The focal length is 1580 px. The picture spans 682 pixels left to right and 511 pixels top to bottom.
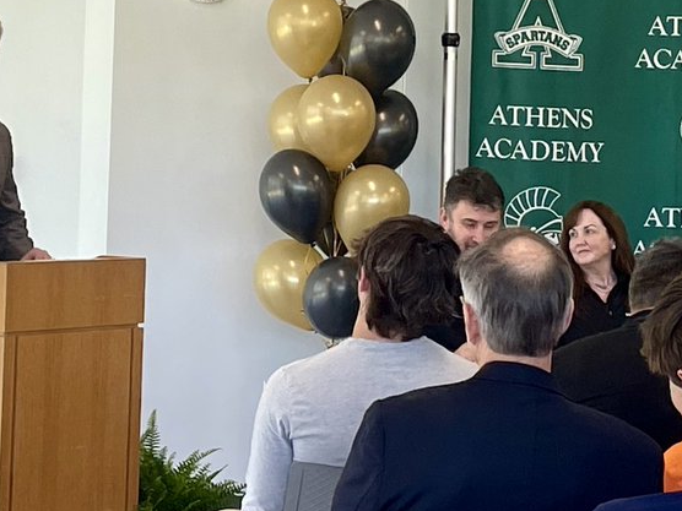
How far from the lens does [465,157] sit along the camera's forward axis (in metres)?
6.81

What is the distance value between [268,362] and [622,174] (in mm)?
1731

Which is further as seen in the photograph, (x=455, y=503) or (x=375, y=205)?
(x=375, y=205)

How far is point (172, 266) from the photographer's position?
21.9ft

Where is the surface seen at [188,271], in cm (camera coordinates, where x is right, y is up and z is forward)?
(-65, -7, 668)

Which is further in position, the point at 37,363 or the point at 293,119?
the point at 293,119

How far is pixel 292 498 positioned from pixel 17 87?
4.31 meters

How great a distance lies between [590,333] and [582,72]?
2020 mm

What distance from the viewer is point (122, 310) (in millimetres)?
4446

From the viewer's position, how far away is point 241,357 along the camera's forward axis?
6754 mm

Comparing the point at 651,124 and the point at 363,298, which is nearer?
the point at 363,298

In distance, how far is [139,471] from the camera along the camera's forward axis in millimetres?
4654

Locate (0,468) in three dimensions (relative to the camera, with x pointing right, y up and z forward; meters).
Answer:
(-0.88, -0.55, 4.05)

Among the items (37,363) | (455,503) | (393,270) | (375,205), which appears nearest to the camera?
(455,503)

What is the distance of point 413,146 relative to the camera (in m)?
6.63

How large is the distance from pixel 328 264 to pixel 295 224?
29 cm

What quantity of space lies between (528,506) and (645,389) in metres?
1.17

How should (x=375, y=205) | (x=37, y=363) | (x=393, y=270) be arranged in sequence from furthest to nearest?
1. (x=375, y=205)
2. (x=37, y=363)
3. (x=393, y=270)

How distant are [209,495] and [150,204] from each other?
208 cm

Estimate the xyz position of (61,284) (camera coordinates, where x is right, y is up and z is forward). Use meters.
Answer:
(-0.75, -0.08, 4.22)

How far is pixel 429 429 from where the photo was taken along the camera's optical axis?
254cm

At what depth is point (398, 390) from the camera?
323 centimetres

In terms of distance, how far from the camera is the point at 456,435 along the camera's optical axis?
8.33ft
